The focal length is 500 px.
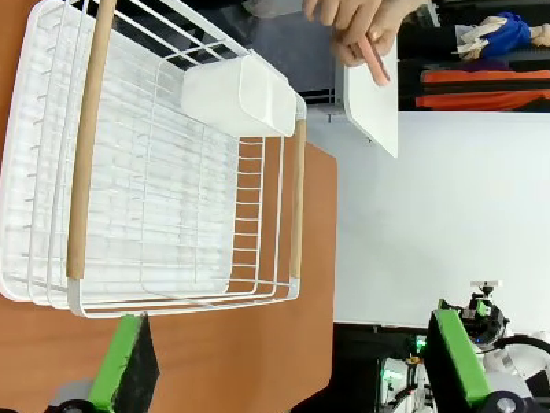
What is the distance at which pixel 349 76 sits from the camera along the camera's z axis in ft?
4.10

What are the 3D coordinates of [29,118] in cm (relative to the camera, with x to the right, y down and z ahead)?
(-24.7, -8.6, 45.4)

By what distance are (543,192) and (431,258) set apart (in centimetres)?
49.9

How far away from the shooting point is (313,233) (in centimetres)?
112.5

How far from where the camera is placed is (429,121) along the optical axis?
187.3cm

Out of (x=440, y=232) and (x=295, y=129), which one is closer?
(x=295, y=129)

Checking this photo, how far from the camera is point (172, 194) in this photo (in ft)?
2.20

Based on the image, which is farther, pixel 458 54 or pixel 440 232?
pixel 458 54

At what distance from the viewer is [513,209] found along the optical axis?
1.71 metres

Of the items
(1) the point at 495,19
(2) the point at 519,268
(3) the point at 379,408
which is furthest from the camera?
(1) the point at 495,19

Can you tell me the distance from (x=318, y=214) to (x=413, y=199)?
81.6 cm

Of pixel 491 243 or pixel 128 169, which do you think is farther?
pixel 491 243

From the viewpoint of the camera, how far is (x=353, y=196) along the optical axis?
192.0 cm

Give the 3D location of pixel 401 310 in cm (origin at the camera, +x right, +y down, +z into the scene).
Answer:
(47.2, 39.4, 180.3)

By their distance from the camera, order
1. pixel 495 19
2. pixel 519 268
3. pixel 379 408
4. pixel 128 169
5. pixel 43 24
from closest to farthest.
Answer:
pixel 43 24
pixel 128 169
pixel 519 268
pixel 379 408
pixel 495 19

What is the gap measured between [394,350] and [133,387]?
2.16 meters

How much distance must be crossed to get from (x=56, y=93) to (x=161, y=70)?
18.4 cm

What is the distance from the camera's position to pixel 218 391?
766 millimetres

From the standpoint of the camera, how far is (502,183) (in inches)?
68.31

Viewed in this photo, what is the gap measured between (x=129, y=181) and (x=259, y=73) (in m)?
0.21

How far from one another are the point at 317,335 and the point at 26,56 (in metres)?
0.91

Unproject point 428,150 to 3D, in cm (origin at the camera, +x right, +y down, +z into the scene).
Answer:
(59.4, -21.5, 185.3)

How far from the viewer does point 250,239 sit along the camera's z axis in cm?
86.2
